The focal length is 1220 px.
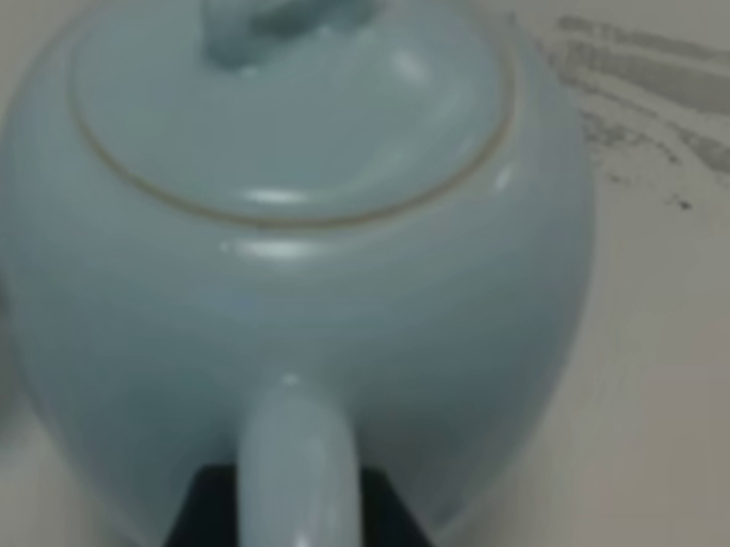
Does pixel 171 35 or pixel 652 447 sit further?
pixel 652 447

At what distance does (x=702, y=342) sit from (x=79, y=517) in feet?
0.38

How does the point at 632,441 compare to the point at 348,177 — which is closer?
the point at 348,177

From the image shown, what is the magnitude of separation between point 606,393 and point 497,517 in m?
0.03

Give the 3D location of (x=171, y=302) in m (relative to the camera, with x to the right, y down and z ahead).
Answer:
(-0.019, 0.003, 0.119)

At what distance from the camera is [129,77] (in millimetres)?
130

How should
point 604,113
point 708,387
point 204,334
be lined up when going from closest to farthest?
point 204,334 < point 708,387 < point 604,113

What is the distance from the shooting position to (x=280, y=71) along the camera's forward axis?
128 millimetres

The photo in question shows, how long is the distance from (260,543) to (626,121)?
0.21 m

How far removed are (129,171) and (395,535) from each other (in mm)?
46

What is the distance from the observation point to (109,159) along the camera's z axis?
125 millimetres

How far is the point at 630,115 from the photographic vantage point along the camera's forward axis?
0.924ft

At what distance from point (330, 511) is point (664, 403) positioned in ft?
0.45

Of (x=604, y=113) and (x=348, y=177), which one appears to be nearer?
(x=348, y=177)

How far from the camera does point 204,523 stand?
4.12 inches

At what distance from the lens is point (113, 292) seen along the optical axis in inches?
4.80

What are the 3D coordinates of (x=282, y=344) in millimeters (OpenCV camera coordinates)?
(-8, 7, 117)

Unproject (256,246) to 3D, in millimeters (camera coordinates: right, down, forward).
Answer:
(-11, -3, 119)

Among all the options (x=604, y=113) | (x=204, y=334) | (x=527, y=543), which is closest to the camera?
(x=204, y=334)

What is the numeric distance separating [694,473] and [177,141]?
12.3cm

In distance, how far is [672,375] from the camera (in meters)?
0.23

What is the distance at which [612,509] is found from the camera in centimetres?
20.7

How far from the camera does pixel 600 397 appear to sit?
224 millimetres
